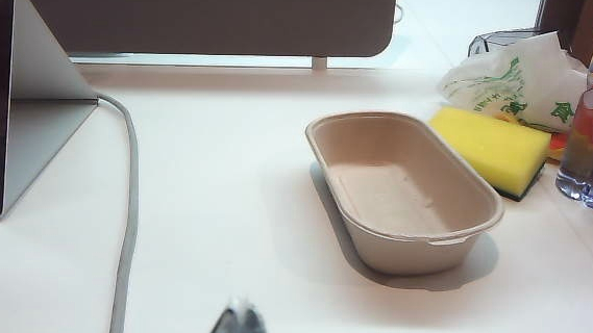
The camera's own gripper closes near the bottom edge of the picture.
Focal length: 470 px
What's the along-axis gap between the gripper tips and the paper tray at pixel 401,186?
Around 273 mm to go.
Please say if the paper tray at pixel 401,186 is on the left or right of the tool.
Easy: right.
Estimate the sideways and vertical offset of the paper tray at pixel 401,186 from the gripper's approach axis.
It's 110 mm to the right and 177 mm down in the gripper's frame.
